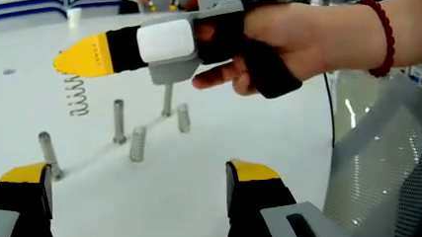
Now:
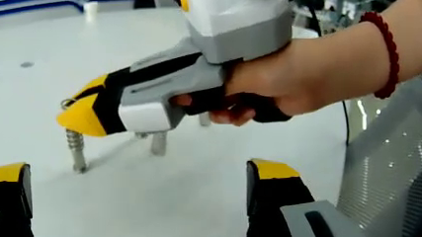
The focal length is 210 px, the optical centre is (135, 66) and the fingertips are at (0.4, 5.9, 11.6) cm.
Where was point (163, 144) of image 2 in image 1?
[141, 150]
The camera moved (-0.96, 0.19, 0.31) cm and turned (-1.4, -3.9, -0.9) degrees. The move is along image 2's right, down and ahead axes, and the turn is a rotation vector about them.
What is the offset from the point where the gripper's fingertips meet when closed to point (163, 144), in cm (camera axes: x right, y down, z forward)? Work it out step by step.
Match in image 1: (141, 150)
Lens distortion: small
With the camera's turn undone = (141, 150) rotated by (1.4, 3.9, 0.9) degrees = (154, 145)
Disparity in x = 154 - 163 = -9 px, too small to triangulate
Depth by eye ≈ 23.1 cm
Right of the camera ≈ 3.3 cm
Down from the camera ≈ 9.0 cm
Offset = (right, down, depth) - fingertips = (3.3, 9.0, 23.1) - (0.4, 5.9, 11.6) = (2.9, 3.1, 11.5) cm
Would the fingertips close on that exact spot? no
